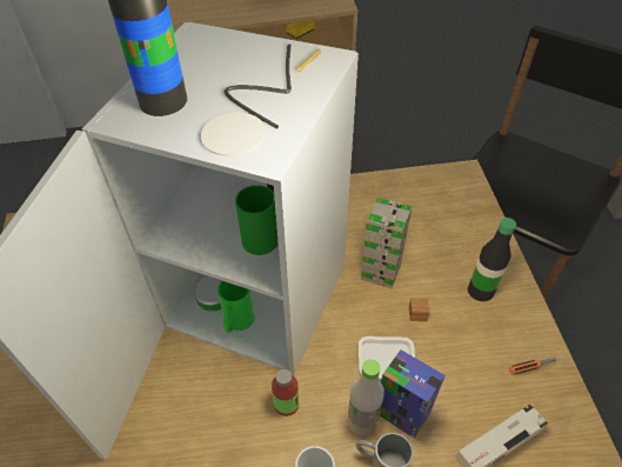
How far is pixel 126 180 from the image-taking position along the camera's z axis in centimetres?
95.4

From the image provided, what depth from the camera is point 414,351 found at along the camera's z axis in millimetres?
1192

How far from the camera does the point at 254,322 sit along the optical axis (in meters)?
1.25

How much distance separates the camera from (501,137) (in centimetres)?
207.3

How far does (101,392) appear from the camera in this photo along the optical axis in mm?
993

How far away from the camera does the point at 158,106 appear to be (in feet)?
2.74

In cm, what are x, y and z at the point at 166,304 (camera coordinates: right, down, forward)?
(-32.2, 15.7, 121.6)

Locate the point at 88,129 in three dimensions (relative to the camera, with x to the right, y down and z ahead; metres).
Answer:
(-0.334, -0.155, 0.831)

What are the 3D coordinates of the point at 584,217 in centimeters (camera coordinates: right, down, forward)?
(84.7, -4.7, 181.6)

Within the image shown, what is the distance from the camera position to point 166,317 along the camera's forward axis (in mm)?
1232

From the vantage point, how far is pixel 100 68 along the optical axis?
267.8 centimetres

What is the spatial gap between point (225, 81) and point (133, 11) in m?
0.20

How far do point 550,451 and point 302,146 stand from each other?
29.96 inches

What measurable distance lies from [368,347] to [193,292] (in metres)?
0.43

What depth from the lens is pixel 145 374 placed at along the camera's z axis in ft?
3.86
